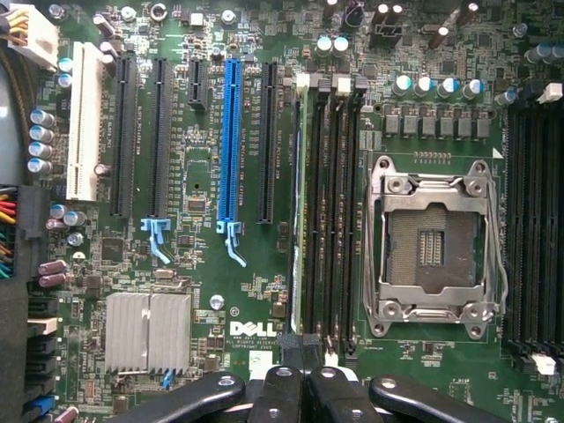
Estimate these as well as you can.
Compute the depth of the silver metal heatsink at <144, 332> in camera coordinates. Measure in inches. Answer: 7.6
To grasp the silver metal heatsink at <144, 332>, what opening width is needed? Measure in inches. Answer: 1.8
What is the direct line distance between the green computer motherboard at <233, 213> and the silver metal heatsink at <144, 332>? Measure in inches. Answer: 3.3
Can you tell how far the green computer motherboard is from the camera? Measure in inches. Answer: 7.7
